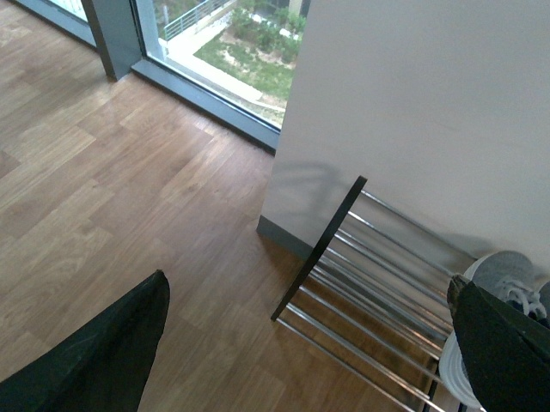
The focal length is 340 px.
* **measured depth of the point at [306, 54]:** 51.4 centimeters
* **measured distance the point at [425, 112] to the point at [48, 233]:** 101.1 centimeters
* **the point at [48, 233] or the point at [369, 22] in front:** The point at [369, 22]
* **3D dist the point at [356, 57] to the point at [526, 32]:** 19.4 centimeters
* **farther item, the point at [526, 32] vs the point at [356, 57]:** The point at [356, 57]
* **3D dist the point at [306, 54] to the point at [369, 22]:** 10.8 centimeters
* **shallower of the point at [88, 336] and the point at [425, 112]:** The point at [88, 336]
